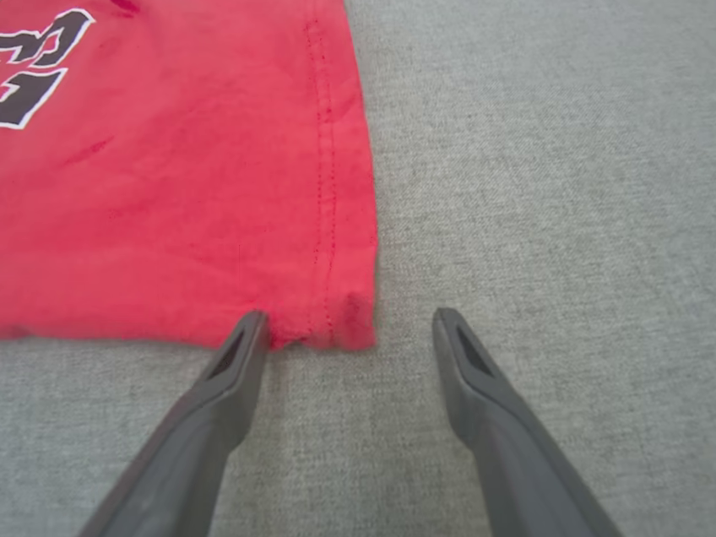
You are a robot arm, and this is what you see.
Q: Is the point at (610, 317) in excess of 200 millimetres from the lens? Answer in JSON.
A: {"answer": false}
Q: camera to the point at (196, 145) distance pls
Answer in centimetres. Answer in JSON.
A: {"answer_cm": 16.0}
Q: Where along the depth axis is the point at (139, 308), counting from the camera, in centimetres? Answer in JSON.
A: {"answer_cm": 12.5}
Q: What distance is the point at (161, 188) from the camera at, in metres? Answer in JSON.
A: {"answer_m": 0.152}
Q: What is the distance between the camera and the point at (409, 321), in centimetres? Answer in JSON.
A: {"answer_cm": 11.1}
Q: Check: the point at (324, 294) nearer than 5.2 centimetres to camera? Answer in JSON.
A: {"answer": false}
